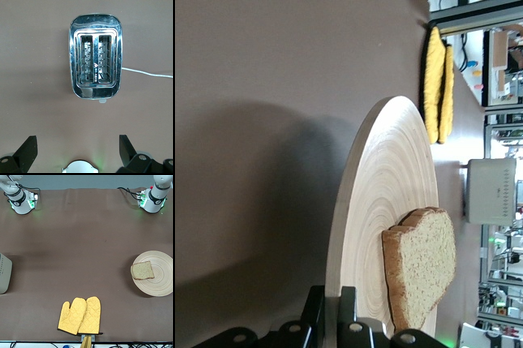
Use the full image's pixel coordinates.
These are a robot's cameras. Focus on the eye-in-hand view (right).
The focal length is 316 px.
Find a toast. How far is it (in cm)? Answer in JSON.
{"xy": [422, 259], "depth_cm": 32.9}
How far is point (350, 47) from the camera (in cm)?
36.1
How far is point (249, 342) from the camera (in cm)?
10.9
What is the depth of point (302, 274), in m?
0.29
